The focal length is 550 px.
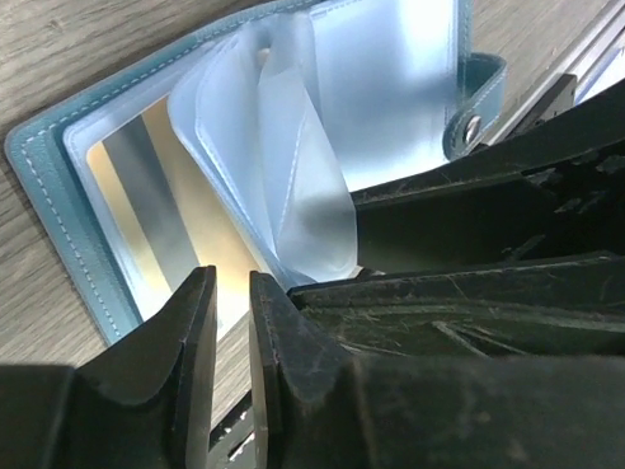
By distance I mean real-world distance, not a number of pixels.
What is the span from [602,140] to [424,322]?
0.205 feet

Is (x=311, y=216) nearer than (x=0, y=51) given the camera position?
No

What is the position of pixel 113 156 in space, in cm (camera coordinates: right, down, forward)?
(-4.8, -1.9, 12.7)

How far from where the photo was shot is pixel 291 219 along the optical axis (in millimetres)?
147

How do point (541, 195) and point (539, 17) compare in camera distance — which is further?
point (539, 17)

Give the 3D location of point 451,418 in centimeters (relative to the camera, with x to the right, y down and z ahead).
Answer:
(0.8, 1.1, 3.4)

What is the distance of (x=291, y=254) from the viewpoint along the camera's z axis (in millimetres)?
150

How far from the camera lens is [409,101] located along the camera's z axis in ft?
0.596

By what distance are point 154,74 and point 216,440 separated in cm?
15.6

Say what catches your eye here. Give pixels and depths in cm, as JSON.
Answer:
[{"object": "gold card", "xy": [163, 219], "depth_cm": 14.6}]

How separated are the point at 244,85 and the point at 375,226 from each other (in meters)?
0.053

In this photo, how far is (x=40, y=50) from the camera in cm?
11.6

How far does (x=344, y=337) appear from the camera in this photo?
0.459ft

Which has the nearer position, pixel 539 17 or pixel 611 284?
pixel 611 284

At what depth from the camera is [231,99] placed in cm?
13.7

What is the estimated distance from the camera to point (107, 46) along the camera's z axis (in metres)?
0.130

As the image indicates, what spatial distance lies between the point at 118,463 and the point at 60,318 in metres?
0.109

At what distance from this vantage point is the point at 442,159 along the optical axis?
19.8 cm
